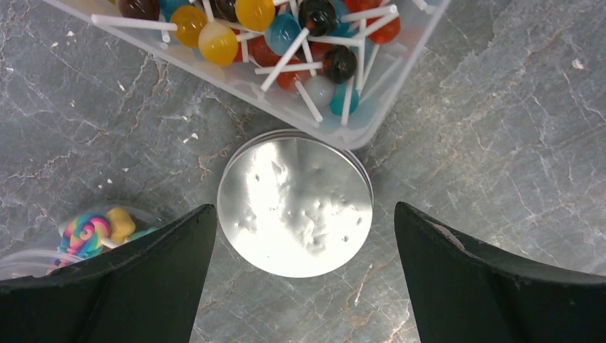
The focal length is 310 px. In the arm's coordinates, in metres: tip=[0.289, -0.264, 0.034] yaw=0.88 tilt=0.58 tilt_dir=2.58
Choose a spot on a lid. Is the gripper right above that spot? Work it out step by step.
Lid: at (295, 196)
Where the gripper would land: (304, 206)
Error right in the picture: about -0.004 m
Error up in the picture: about 0.005 m
Picture right, in the arm's axes = (cos(yaw), sin(yaw)) = (cos(0.88), sin(0.88)) = (0.637, 0.771)
Picture up, in the arm's axes = (-sin(yaw), cos(yaw)) = (-0.771, 0.637)
Move = error right * picture right + error up * picture up = -0.004 * (0.637, 0.771) + 0.005 * (-0.771, 0.637) = (-0.006, 0.000) m
New position = tip + move = (0.289, -0.264) + (-0.006, 0.000) = (0.283, -0.264) m
Distance to move = sqrt((-0.006)^2 + 0.000^2) = 0.006 m
Lined up (within 0.02 m)? 0.006 < 0.02, so yes
